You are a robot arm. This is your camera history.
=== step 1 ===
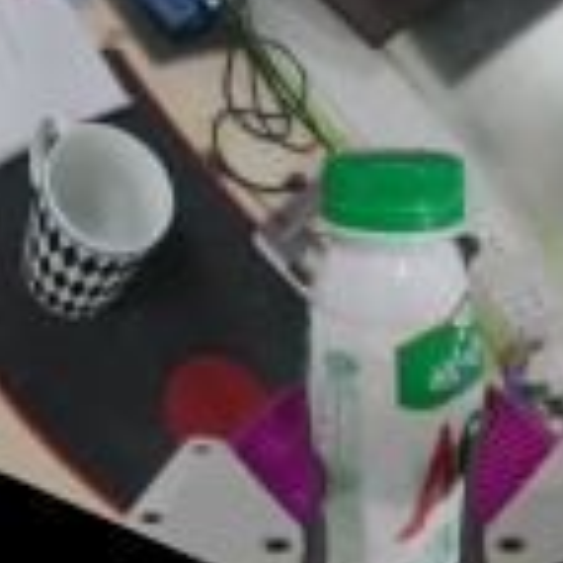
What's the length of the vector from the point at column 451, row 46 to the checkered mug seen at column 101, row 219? roughly 0.461 m
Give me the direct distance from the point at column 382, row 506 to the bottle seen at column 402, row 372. roughly 0.046 m
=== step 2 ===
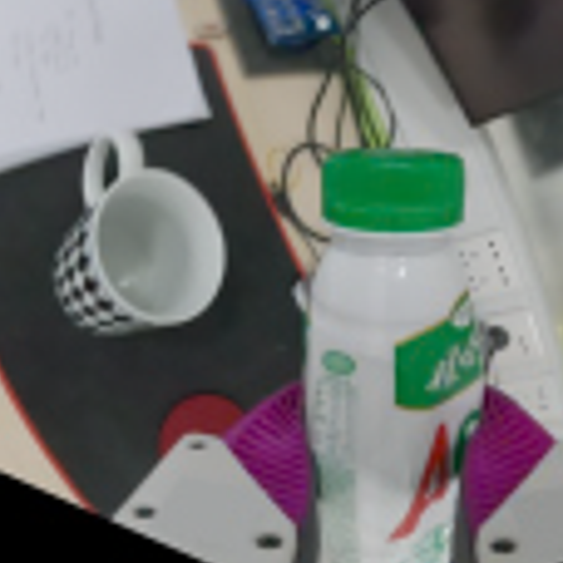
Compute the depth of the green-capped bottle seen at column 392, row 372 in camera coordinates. roughly 0.094 m
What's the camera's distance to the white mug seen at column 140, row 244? roughly 0.273 m
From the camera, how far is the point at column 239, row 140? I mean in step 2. roughly 0.391 m
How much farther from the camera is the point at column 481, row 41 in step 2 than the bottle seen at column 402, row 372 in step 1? 0.267 m
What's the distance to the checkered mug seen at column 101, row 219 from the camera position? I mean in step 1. roughly 0.272 m
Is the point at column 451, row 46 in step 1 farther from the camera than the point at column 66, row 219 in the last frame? yes
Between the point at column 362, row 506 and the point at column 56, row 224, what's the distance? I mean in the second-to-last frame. roughly 0.176 m
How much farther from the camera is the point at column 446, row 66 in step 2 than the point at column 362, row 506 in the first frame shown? 0.290 m
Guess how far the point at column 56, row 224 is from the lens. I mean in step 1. roughly 0.189 m
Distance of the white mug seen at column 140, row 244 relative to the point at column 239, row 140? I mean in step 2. roughly 0.168 m
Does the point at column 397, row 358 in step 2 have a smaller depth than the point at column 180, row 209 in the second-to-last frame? yes
